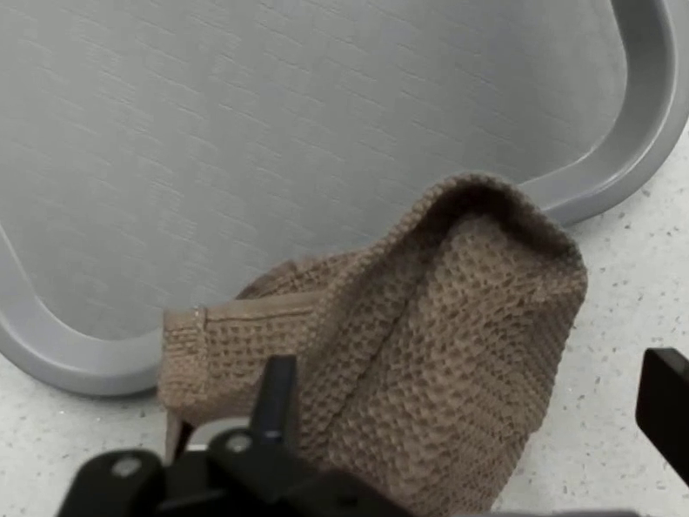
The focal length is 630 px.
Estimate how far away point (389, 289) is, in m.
0.218
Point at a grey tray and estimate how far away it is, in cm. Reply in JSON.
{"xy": [144, 145], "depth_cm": 26.1}
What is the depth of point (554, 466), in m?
0.291
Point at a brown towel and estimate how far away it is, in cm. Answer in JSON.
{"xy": [423, 319], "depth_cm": 21.2}
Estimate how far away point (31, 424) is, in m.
0.290
